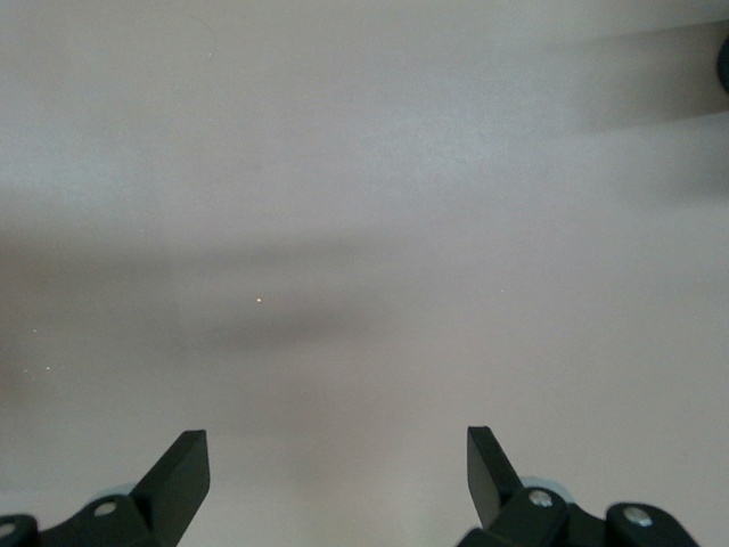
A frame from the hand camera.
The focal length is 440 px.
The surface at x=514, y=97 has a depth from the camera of 52 centimeters.
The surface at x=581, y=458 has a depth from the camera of 60 centimeters.
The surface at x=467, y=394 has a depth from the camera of 59 centimeters.
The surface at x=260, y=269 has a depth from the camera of 57 centimeters.
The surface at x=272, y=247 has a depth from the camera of 56 centimeters.
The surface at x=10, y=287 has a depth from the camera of 58 centimeters.
